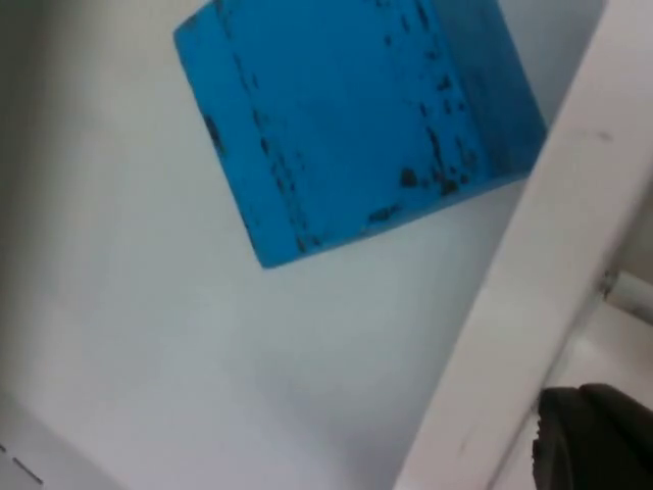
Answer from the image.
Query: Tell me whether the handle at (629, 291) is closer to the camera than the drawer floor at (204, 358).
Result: yep
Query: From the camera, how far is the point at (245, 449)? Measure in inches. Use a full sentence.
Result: Relative to the camera, the point at (245, 449) sits at a depth of 8.5 in.
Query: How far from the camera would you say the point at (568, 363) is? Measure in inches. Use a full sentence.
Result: The point at (568, 363) sits 5.8 in from the camera.
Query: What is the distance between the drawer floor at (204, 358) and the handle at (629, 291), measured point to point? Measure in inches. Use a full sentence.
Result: The drawer floor at (204, 358) and the handle at (629, 291) are 5.4 in apart.
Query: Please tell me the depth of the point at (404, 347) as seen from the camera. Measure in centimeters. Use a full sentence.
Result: Relative to the camera, the point at (404, 347) sits at a depth of 17.7 cm.
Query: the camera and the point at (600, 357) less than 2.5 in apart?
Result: nope
